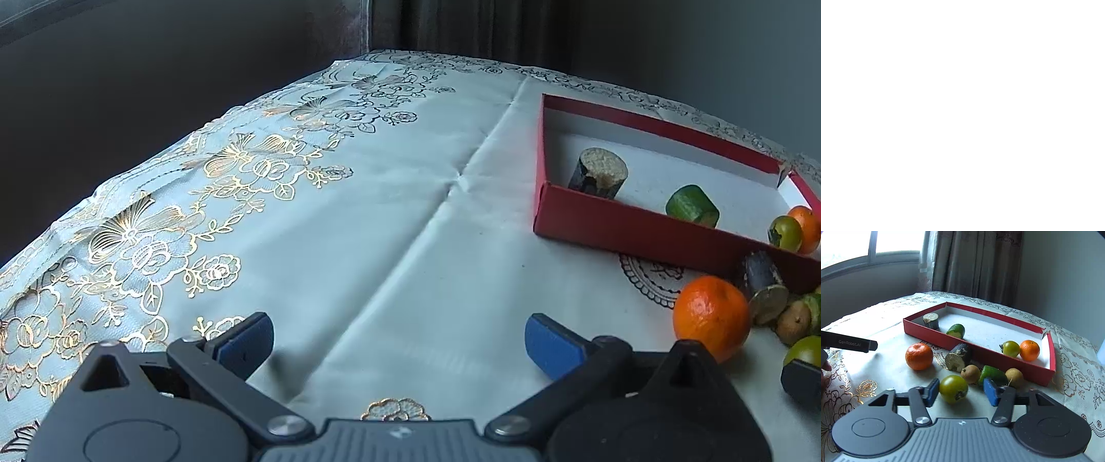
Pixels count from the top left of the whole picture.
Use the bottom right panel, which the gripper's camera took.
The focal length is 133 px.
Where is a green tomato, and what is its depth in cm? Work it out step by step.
Pixel: (953, 389)
Endpoints: (941, 394), (966, 381)
Span in pixels = √((966 − 941)² + (394 − 381)²) = 28 px
True span ≈ 3.2 cm
Distance from the camera = focal length × true span / span in pixels = 133 × 3.2 / 28 = 15.2 cm
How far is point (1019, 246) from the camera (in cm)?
90.1
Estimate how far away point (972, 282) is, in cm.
86.6
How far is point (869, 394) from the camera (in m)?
0.13
